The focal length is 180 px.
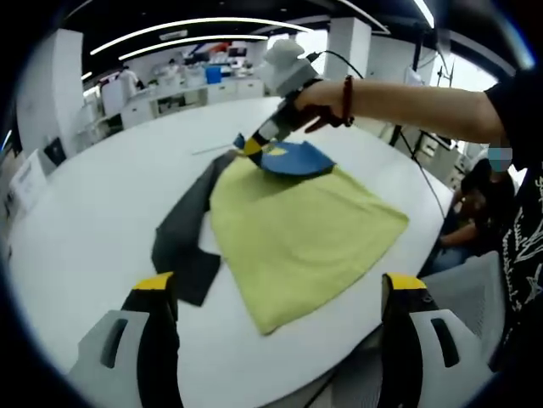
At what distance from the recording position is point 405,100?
152mm

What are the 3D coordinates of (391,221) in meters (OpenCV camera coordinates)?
(0.240, 0.043, 0.327)

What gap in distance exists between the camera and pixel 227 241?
274mm

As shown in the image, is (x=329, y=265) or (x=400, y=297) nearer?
(x=400, y=297)

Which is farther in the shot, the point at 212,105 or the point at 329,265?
the point at 212,105

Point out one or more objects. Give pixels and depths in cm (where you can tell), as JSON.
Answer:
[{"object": "seated person", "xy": [474, 204]}, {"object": "white table", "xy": [93, 212]}, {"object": "black sleeve", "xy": [181, 238], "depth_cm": 25.3}, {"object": "yellow garment", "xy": [301, 229], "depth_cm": 30.0}]

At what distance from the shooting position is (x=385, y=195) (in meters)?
0.392

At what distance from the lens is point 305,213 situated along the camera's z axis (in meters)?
0.328

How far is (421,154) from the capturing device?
7.821ft

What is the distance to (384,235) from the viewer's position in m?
0.299

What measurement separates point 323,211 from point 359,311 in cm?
19.4

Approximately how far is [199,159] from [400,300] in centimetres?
50.0

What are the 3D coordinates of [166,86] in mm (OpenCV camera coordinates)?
(-1331, -1364, 1522)

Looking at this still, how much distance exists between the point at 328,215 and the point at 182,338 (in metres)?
0.314

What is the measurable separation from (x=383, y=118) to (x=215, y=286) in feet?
1.039

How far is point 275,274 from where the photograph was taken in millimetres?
238

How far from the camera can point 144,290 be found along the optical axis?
2.87 inches

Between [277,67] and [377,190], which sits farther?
[377,190]
